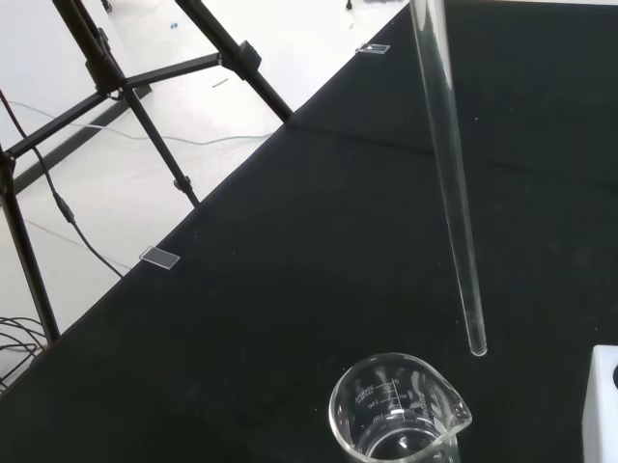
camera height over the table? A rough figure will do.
392 mm
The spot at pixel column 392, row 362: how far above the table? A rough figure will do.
93 mm
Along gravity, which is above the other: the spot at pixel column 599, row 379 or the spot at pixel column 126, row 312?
The spot at pixel column 599, row 379
